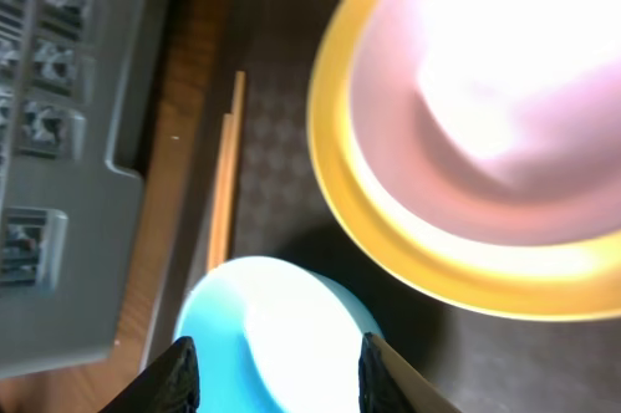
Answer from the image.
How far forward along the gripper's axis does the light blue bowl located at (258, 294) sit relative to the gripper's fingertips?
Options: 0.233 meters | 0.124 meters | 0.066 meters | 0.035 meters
0.124 meters
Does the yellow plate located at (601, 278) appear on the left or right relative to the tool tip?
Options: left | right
right
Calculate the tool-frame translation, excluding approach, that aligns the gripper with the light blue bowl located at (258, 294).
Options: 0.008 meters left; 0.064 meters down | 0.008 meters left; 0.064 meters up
0.008 meters left; 0.064 meters down
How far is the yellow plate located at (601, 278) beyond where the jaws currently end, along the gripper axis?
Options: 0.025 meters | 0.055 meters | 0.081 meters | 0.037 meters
0.055 meters
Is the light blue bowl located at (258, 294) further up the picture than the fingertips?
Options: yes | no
yes
